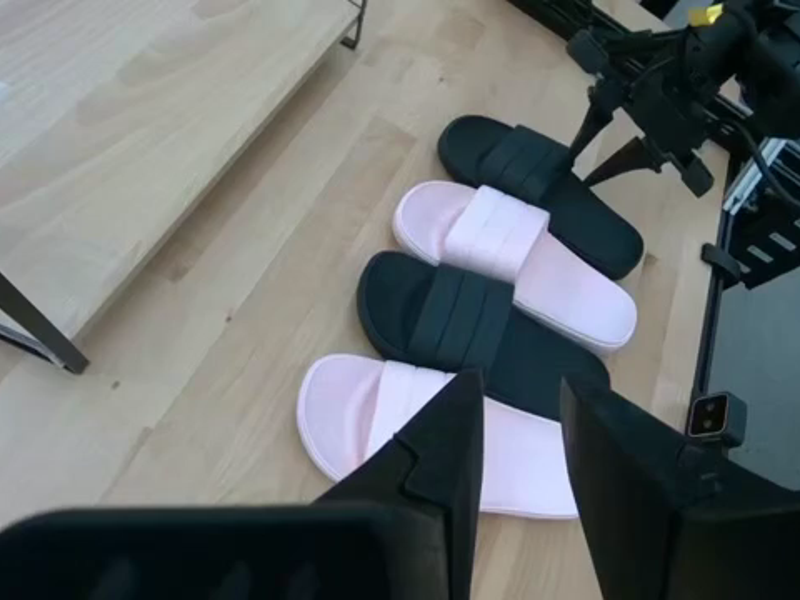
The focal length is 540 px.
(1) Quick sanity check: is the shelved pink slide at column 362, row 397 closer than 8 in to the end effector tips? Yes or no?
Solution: no
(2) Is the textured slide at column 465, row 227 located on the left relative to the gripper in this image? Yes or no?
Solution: yes
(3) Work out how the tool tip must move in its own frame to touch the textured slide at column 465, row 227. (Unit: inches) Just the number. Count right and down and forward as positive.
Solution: [-0.9, 1.7, 14.7]
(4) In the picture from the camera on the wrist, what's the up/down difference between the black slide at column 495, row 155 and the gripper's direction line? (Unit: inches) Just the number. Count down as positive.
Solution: -0.5
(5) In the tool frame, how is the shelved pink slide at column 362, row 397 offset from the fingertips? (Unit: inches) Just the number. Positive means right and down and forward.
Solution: [-3.9, 5.8, 10.2]
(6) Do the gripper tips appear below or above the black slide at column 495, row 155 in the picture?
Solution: below
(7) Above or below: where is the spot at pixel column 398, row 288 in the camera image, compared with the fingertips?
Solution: above
